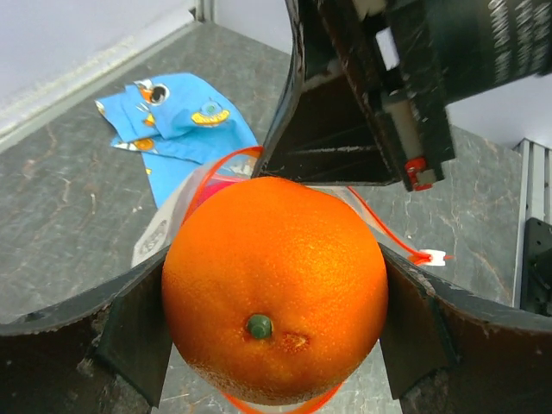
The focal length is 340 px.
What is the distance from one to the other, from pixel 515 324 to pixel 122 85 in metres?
0.640

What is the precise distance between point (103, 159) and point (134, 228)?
128mm

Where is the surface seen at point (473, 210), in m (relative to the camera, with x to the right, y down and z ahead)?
(0.302, 0.005, 0.527)

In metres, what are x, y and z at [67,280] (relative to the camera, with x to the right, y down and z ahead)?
(-0.238, 0.083, 0.372)

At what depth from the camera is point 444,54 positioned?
105 millimetres

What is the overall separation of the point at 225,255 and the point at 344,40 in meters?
0.075

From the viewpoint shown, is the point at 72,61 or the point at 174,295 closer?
the point at 174,295

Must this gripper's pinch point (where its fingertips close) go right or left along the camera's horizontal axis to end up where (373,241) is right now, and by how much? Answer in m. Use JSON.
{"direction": "right", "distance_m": 0.032}

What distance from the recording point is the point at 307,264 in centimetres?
9.2

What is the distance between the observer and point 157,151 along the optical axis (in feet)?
1.614

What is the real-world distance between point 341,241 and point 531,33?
8.3cm

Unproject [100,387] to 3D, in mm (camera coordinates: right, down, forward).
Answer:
(-41, 41, 76)

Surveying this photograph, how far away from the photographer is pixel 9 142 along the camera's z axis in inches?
18.37

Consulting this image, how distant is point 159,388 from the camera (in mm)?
113

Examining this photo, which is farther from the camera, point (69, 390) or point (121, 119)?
point (121, 119)

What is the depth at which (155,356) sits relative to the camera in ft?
0.360

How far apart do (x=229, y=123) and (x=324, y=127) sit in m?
0.375

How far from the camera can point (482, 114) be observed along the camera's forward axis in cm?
64.9

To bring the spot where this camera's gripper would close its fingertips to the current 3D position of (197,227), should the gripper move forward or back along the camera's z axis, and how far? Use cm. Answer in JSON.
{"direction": "back", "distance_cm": 4.5}

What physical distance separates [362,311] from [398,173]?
0.073m

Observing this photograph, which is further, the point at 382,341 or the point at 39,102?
the point at 39,102

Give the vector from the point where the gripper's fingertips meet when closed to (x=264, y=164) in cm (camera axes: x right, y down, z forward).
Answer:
(-0.6, -4.1, 2.4)

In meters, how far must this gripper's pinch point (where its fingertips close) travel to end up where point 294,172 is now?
0.046

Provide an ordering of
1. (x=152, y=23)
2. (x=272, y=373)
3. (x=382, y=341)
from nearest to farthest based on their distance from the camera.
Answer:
(x=272, y=373) → (x=382, y=341) → (x=152, y=23)

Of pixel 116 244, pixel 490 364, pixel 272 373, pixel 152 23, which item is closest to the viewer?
pixel 490 364

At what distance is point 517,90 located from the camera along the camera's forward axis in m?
0.596

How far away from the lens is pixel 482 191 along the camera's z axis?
554 mm
